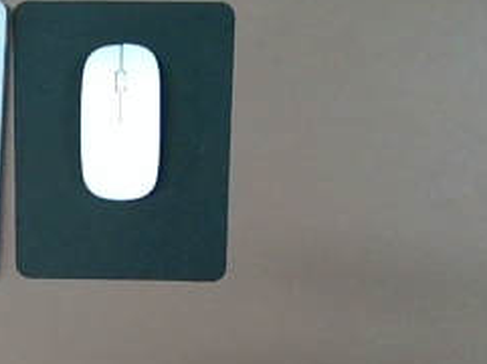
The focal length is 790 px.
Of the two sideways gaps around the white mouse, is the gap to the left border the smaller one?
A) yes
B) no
A) yes
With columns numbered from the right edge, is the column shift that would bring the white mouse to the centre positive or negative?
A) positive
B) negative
B) negative
